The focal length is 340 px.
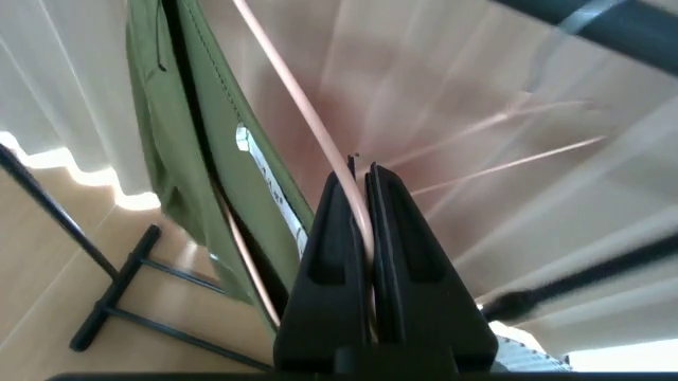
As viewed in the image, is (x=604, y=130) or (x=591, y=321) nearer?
(x=604, y=130)

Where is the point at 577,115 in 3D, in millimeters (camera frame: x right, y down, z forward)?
(319, -100, 459)

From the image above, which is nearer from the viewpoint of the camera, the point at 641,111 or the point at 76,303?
the point at 641,111

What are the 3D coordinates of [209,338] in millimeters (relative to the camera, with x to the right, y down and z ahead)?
(-349, 399, 939)

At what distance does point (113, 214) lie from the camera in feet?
3.35

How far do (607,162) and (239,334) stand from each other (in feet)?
3.02

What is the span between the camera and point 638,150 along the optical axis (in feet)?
1.56

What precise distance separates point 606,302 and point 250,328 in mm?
953

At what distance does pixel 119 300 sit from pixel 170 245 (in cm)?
18.9

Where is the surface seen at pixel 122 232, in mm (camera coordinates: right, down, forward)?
(-628, 120, 1006)

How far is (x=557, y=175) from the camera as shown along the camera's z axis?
0.56 m

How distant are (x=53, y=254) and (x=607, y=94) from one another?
1234 millimetres

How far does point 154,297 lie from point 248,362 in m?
0.31

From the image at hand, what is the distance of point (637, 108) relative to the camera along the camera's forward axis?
0.43 m

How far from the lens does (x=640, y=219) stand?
589mm

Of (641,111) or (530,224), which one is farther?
(530,224)

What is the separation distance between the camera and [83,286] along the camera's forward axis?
2.993 feet

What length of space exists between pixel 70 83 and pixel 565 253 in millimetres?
1029

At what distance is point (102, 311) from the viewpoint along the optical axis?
2.943ft

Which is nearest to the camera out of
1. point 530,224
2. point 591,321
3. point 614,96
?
point 614,96

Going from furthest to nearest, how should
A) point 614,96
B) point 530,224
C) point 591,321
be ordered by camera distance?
1. point 591,321
2. point 530,224
3. point 614,96

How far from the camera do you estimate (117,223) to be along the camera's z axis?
1.01 metres

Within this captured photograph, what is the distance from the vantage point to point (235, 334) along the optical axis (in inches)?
37.72
